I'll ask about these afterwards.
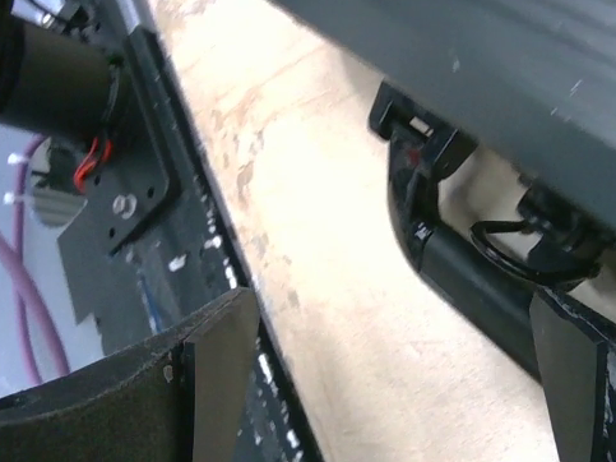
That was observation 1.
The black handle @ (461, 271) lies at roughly 0.181 m from the camera.
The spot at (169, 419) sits 0.098 m from the camera.
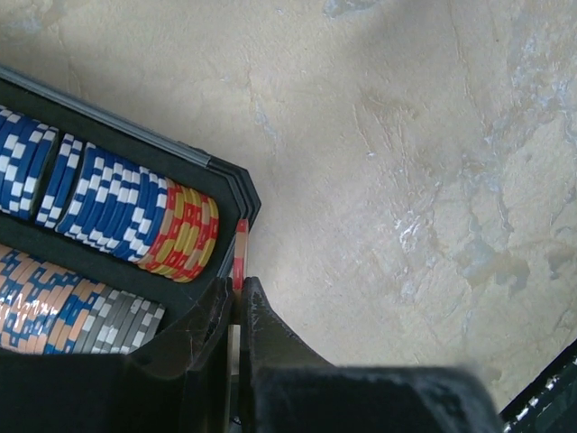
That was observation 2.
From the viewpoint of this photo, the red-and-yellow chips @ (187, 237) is 0.150 m away.
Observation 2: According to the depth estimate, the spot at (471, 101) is 0.228 m from the camera.
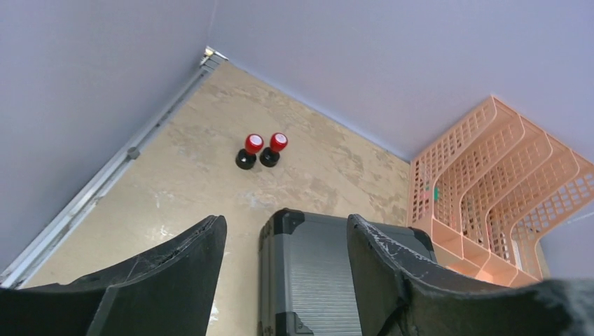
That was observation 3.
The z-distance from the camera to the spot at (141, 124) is 0.599 m.
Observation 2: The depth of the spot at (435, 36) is 0.221 m.
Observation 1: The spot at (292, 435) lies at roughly 0.250 m from the camera.
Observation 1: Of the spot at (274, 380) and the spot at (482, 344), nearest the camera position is the spot at (482, 344).
